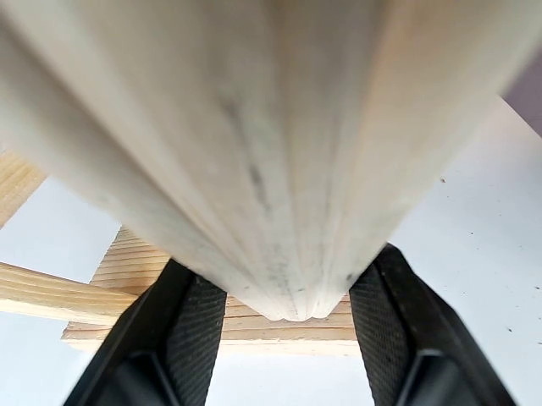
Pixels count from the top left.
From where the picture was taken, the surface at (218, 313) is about 77 mm away.
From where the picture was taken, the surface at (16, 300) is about 126 mm away.
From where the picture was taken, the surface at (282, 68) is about 33 mm away.
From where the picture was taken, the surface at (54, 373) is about 185 mm away.
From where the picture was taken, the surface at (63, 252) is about 259 mm away.
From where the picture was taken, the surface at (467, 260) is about 173 mm away.
